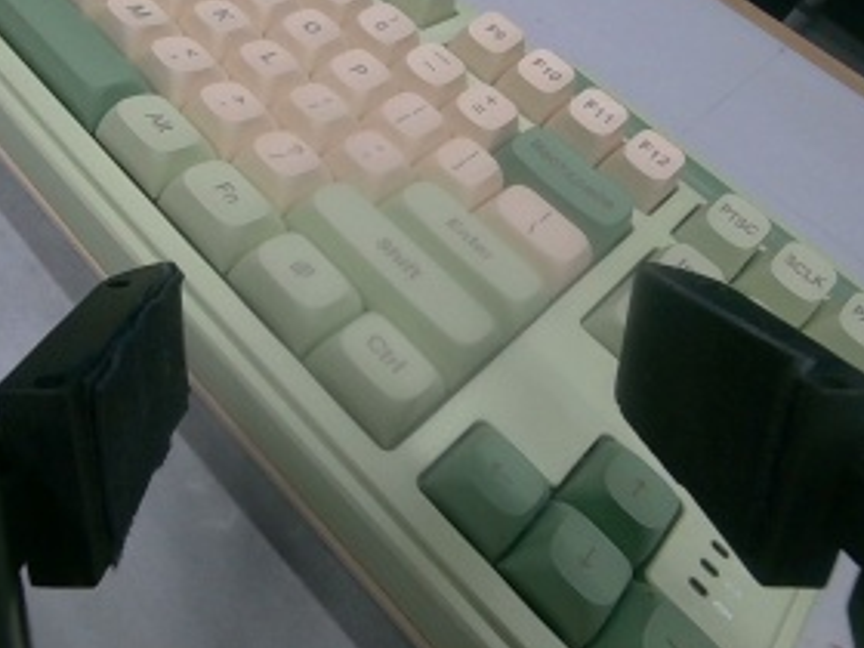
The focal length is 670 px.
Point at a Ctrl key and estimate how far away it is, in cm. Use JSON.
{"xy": [371, 368], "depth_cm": 12.3}
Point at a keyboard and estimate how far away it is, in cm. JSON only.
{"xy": [291, 124], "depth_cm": 15.9}
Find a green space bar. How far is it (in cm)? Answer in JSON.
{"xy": [60, 41], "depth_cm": 15.1}
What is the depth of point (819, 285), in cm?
16.1
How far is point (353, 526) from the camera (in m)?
0.12
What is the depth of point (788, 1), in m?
1.38
